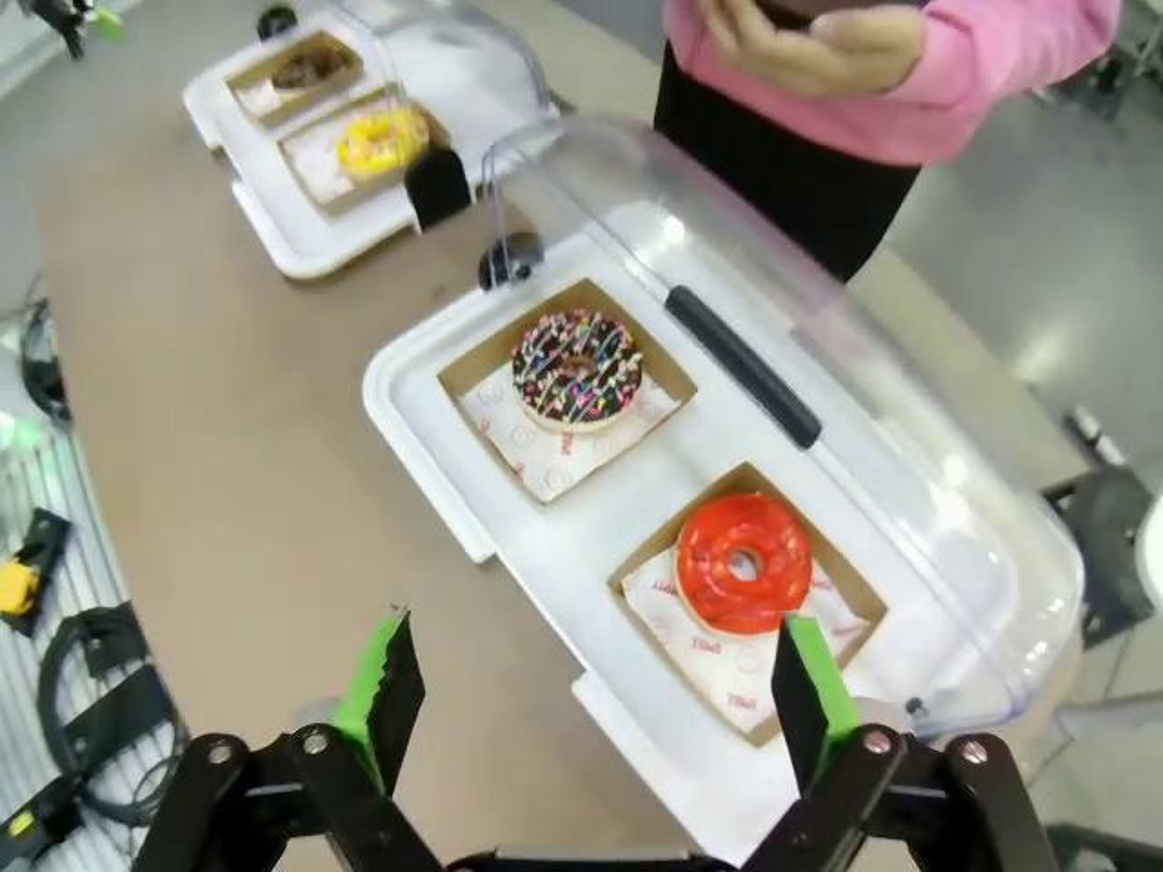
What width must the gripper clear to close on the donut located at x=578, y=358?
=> 0.089 meters
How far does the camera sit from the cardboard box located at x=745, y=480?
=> 0.436 meters
